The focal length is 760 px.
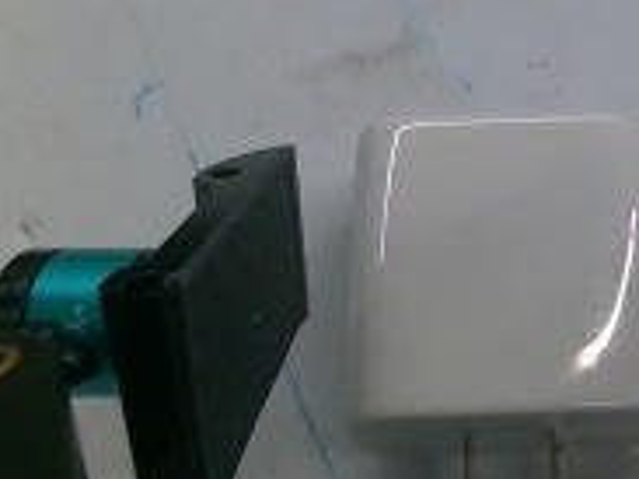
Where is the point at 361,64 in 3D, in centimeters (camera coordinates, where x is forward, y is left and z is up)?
(16.2, -0.9, 3.7)

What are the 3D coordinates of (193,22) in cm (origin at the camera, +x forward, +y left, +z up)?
(17.5, 2.7, 4.8)

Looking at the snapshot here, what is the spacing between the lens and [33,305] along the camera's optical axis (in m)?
0.08

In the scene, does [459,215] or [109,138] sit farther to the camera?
[109,138]

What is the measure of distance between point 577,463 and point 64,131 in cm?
11.9

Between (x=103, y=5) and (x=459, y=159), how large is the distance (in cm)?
9.8

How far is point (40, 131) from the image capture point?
0.17 m

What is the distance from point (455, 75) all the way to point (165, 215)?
0.06 metres

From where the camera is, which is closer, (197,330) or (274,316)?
(197,330)

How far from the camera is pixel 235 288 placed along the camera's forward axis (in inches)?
3.35

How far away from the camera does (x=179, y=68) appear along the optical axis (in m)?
0.17

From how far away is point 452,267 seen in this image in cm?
11.7

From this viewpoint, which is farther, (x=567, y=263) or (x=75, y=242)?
(x=75, y=242)

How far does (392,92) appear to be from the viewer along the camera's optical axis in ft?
0.52

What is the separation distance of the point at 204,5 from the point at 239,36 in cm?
1.3

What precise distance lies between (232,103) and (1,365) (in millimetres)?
102

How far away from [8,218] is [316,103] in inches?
2.43

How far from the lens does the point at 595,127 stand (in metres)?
0.12

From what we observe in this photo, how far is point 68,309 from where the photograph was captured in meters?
0.08

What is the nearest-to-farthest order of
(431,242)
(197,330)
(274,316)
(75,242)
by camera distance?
(197,330) → (274,316) → (431,242) → (75,242)

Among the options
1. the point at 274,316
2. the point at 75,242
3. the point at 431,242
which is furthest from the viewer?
the point at 75,242

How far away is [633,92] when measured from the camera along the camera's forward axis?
148mm

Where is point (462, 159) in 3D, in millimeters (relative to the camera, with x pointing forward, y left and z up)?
(125, -24, 13)
